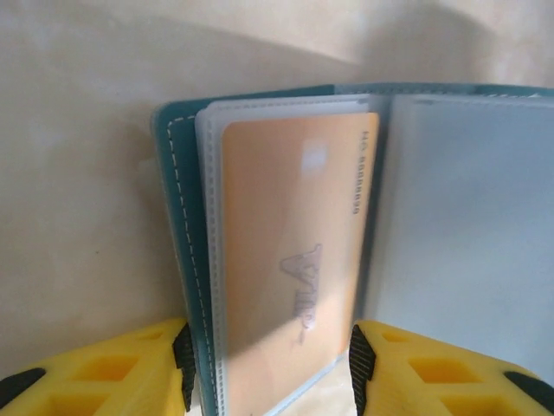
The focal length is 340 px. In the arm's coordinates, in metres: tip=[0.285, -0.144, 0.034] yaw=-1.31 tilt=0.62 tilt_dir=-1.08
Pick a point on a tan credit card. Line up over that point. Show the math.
Tan credit card: pixel (290, 261)
Where the gripper would land: (268, 330)
Error right in the picture ~ 0.006 m
Error up in the picture ~ 0.020 m
Picture right, in the arm's axes = (cos(yaw), sin(yaw)) = (cos(-1.31), sin(-1.31)) = (0.258, -0.966)
Picture up, in the arm's axes = (-sin(yaw), cos(yaw)) = (0.966, 0.258)
Move = error right * picture right + error up * picture up = 0.006 * (0.258, -0.966) + 0.020 * (0.966, 0.258) = (0.021, -0.001) m
Goal = tip + move = (0.285, -0.144) + (0.021, -0.001) = (0.306, -0.145) m
Distance to move = sqrt(0.021**2 + (-0.001)**2) = 0.021 m
Lined up to begin with (within 0.02 m)? 0.021 >= 0.02, so no
